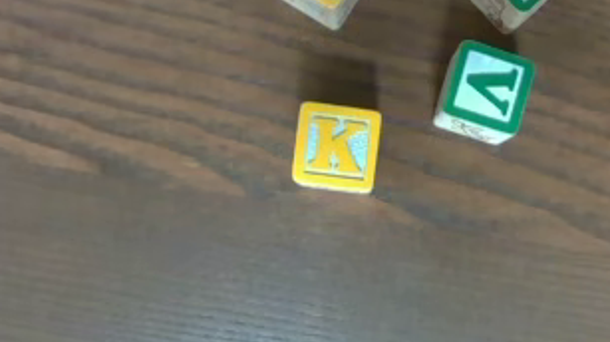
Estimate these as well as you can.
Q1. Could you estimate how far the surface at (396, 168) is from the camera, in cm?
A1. 27.0 centimeters

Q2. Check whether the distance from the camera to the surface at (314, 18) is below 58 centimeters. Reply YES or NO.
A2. YES

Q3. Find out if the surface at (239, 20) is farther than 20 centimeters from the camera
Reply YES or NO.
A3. YES

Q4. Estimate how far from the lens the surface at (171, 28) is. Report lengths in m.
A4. 0.282 meters

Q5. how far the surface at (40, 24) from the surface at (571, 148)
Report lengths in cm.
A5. 22.4 centimeters

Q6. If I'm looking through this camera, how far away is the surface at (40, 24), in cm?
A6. 28.7 centimeters

